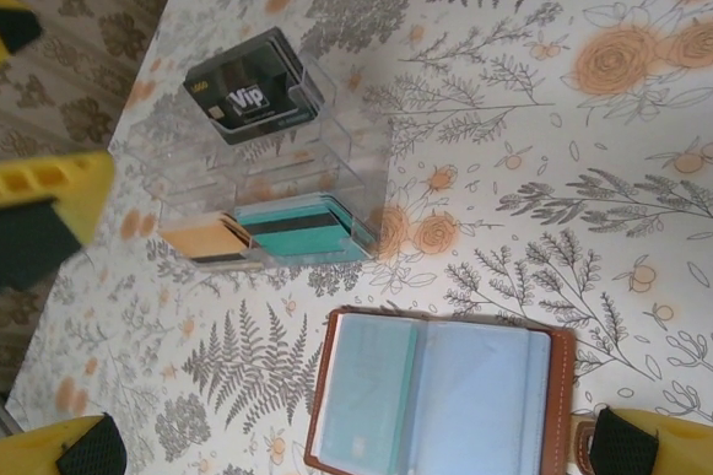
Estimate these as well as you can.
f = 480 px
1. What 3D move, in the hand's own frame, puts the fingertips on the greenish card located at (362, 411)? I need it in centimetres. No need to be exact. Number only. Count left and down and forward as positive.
-1, 14, 15
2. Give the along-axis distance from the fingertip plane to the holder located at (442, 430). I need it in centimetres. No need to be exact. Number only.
13
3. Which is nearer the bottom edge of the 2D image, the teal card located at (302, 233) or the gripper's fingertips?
The gripper's fingertips.
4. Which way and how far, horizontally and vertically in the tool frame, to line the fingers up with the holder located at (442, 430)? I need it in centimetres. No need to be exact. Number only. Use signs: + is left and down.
-5, 13
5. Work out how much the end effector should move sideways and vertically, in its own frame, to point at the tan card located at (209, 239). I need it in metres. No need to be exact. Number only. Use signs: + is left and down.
0.11, 0.08
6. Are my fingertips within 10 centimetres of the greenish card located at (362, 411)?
No.
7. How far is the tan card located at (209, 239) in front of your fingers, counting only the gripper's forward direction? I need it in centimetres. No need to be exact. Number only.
28
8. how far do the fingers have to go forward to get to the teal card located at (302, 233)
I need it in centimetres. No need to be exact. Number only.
24
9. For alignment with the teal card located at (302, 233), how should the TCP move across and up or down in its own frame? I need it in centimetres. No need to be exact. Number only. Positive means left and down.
3, 6
